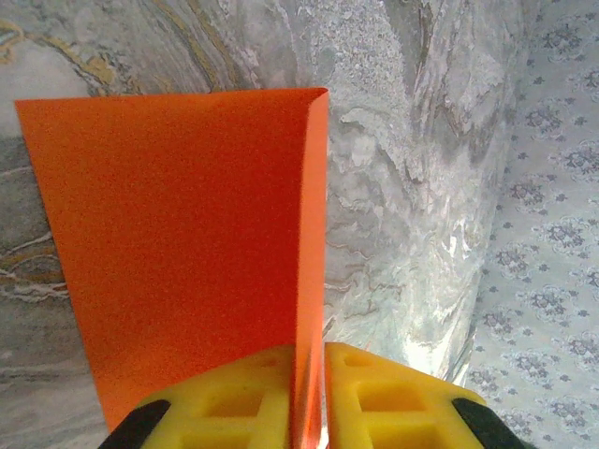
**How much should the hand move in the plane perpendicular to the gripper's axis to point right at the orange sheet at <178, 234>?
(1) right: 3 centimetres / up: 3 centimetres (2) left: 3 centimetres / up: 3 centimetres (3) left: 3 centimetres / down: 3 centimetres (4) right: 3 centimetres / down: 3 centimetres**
2

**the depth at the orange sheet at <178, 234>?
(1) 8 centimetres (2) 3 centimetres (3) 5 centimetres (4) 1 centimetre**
1

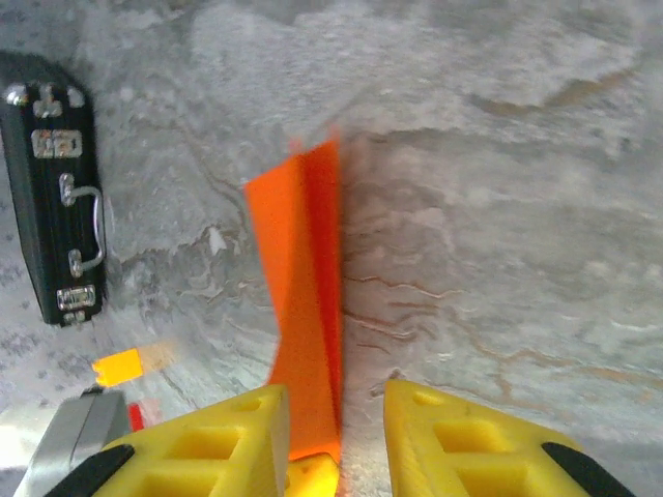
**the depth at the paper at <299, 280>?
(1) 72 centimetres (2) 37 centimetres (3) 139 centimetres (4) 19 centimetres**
4

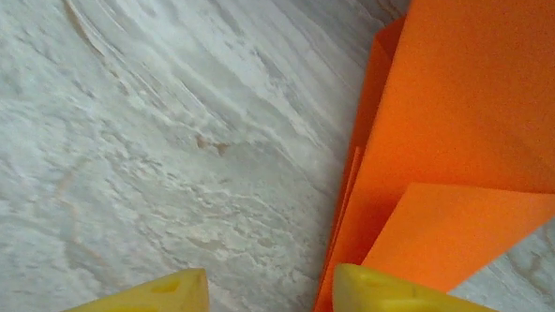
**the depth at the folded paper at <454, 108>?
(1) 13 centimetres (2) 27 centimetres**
1

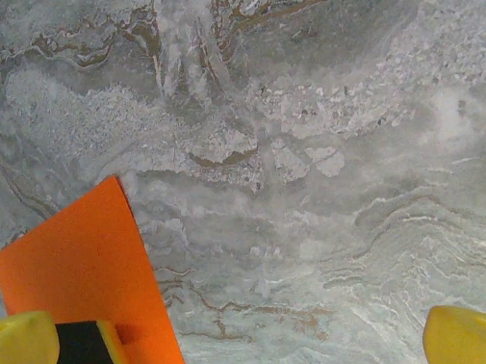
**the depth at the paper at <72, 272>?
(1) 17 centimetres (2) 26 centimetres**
2

